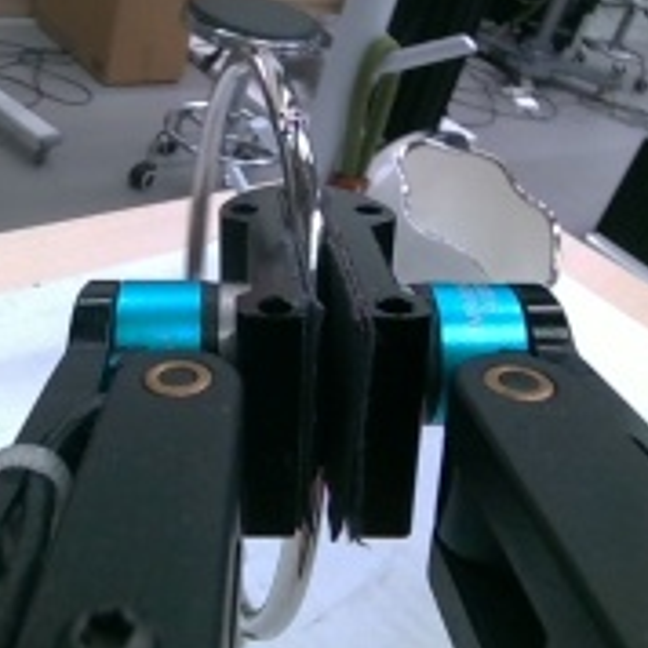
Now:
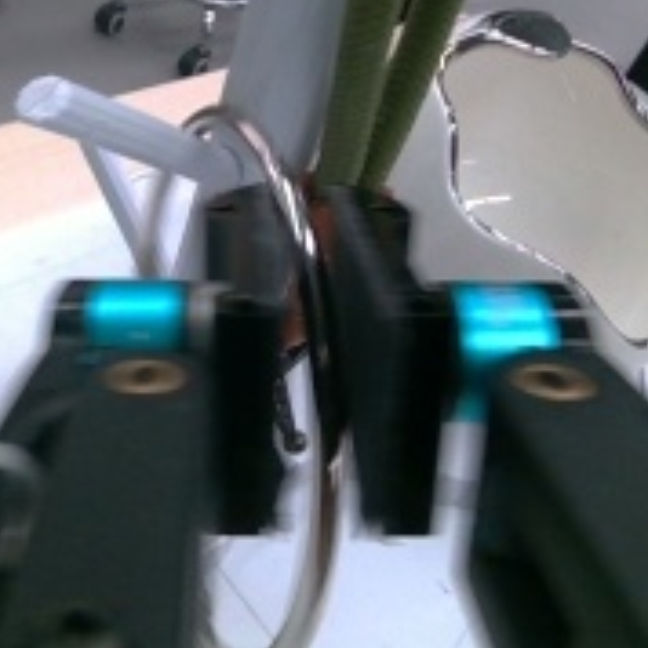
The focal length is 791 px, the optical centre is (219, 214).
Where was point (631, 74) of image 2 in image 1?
[599, 228]
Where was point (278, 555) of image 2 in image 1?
hidden
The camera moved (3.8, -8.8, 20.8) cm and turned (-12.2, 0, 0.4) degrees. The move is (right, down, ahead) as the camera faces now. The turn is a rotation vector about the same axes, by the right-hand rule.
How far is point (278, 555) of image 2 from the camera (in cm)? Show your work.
Match in image 1: hidden, so can't triangulate
Depth by eye: about 23.3 cm
